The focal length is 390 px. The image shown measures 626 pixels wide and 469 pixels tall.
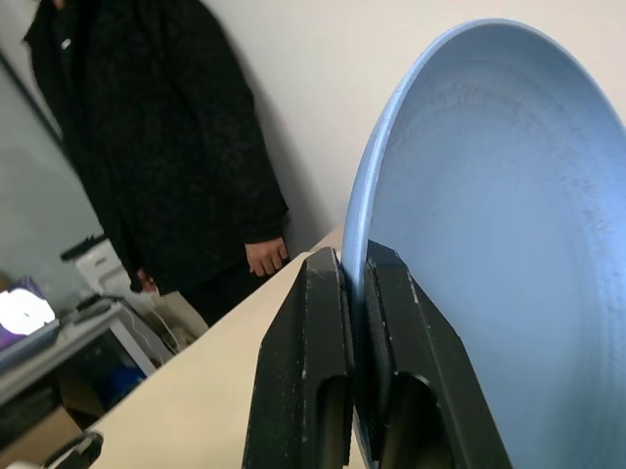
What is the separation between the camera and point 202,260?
969 millimetres

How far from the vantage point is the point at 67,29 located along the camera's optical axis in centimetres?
84.4

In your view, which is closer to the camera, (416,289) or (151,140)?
(416,289)

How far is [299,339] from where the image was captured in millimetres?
66

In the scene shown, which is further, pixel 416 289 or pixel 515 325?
pixel 515 325

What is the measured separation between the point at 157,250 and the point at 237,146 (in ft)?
1.139

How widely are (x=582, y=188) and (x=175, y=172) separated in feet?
2.801

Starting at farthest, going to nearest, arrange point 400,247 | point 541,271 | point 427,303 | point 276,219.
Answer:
point 276,219 > point 541,271 > point 400,247 > point 427,303

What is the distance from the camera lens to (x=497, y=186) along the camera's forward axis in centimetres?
15.5

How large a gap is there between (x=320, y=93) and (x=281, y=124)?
0.162 m

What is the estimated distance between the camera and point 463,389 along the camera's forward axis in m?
0.060

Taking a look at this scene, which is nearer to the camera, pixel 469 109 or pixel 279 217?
pixel 469 109

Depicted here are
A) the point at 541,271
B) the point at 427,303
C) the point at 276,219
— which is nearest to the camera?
the point at 427,303

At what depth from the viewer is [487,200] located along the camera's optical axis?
5.94 inches

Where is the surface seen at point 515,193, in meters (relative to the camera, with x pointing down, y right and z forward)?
(-0.017, 0.087, 0.160)

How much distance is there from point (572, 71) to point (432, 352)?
15.8 centimetres

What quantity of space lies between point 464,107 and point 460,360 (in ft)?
0.352

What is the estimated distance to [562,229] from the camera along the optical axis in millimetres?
173

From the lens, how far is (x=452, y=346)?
0.212 feet

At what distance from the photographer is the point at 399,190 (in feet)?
0.395

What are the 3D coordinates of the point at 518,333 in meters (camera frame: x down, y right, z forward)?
(0.039, 0.082, 0.149)

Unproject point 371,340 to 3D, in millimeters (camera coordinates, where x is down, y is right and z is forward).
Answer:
(19, 11, 70)
